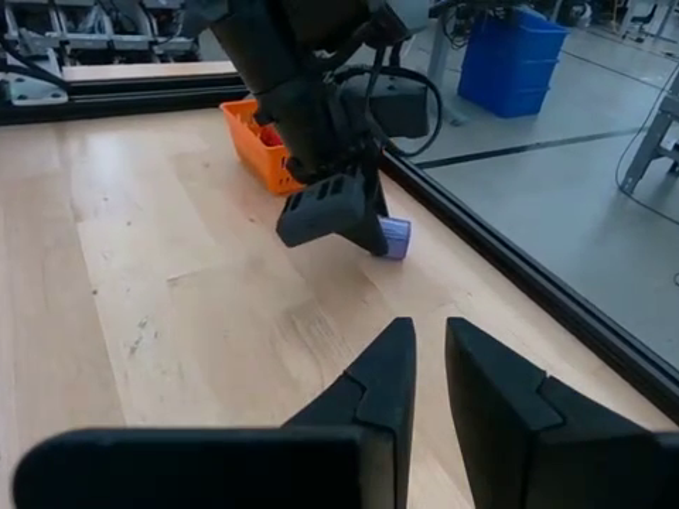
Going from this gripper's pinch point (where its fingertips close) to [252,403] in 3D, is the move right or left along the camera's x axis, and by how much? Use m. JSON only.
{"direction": "left", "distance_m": 0.072}

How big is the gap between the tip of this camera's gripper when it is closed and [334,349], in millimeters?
213

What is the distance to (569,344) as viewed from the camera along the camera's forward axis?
0.33m

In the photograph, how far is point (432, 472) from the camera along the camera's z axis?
0.818 ft

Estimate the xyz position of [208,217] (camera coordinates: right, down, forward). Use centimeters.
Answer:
(-11.6, -3.4, 42.5)

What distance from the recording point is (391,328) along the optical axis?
9.7 cm

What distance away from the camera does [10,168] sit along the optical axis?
1.506 ft

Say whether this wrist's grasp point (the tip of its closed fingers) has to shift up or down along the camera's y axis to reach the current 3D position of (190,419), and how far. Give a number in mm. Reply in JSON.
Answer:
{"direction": "down", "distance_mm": 75}

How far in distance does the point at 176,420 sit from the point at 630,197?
2.71 metres

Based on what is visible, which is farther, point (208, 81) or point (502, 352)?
point (208, 81)

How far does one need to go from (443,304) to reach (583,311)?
10.7cm

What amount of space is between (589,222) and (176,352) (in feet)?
7.36

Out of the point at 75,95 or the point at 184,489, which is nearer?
the point at 184,489

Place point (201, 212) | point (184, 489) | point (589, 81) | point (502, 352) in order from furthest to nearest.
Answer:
1. point (589, 81)
2. point (201, 212)
3. point (502, 352)
4. point (184, 489)

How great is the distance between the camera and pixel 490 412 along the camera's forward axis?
0.07m

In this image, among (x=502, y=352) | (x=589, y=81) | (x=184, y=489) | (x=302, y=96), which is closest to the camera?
(x=184, y=489)

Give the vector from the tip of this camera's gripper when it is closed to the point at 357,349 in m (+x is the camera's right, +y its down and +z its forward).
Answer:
(-0.009, 0.047, 0.208)

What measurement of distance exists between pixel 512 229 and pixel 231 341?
1911 mm

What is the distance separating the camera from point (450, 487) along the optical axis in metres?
0.24

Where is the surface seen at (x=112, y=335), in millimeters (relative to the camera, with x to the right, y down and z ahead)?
(-146, 53, 311)

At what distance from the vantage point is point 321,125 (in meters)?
0.32

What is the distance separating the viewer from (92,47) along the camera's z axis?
6.214 feet

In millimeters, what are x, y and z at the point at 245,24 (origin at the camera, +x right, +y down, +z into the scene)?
(-56, -139, 284)

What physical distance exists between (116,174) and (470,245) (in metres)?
0.35

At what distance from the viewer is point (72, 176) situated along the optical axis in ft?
1.50

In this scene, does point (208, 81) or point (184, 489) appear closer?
point (184, 489)

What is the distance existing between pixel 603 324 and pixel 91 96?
0.59m
